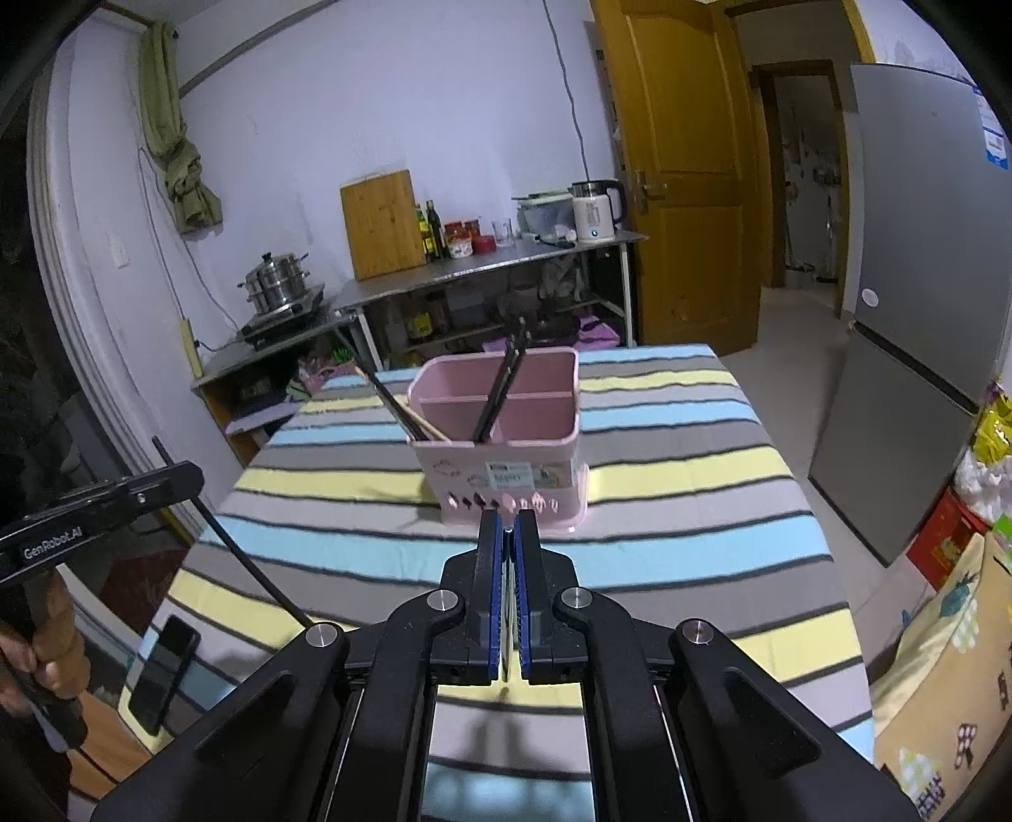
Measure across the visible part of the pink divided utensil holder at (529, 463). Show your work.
Real span ≈ 13.9 cm
Edges: (414, 449), (578, 437)
Span in the image = √((578 - 414)² + (449 - 437)²) = 164 px
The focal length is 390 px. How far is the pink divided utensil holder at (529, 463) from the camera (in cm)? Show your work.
Depth = focal length · real span / span in the image = 390 · 13.9 / 164 = 33.1 cm
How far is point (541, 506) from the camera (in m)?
0.35
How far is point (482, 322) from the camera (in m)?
1.69
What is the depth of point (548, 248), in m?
1.34
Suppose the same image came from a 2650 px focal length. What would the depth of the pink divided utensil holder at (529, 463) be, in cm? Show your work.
Depth = focal length · real span / span in the image = 2650 · 13.9 / 164 = 224.6 cm
